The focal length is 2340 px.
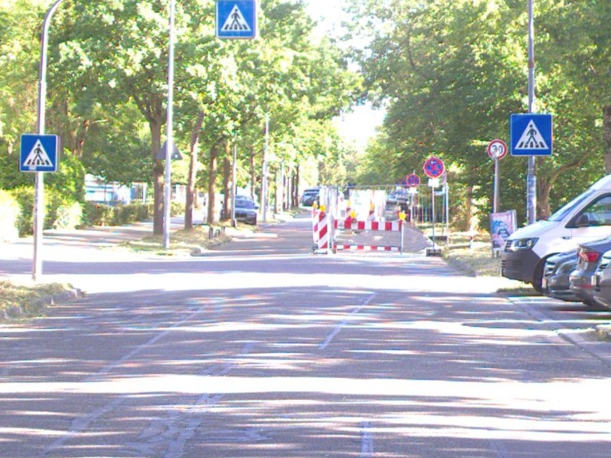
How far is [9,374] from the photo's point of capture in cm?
2124

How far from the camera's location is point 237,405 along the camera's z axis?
17800 mm

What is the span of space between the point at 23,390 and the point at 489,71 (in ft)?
191

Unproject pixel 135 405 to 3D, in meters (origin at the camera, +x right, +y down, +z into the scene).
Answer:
(-1.30, 1.34, 18.02)

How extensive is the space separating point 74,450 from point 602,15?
123 feet

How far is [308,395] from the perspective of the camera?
60.9ft

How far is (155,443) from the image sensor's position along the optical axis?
1508cm

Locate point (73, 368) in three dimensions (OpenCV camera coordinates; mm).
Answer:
(-2168, 1293, 22053)

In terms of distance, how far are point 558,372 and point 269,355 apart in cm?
336

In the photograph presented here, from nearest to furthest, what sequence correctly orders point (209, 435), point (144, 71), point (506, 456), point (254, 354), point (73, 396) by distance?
point (506, 456) < point (209, 435) < point (73, 396) < point (254, 354) < point (144, 71)

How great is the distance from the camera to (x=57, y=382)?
20417 mm

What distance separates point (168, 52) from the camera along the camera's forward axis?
77161mm

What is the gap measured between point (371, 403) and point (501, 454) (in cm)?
356

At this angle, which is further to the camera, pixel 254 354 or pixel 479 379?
pixel 254 354

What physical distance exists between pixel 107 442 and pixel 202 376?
587 cm

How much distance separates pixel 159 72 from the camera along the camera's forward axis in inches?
3076

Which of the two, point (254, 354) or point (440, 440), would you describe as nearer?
point (440, 440)

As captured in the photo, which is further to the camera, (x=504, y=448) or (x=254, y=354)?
(x=254, y=354)

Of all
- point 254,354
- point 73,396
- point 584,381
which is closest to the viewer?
point 73,396

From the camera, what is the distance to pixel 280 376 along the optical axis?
20753 millimetres

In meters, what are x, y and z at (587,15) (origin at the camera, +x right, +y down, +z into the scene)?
(6.13, -4.62, 50.78)

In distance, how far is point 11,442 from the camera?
15176mm

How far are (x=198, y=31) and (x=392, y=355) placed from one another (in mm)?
52097
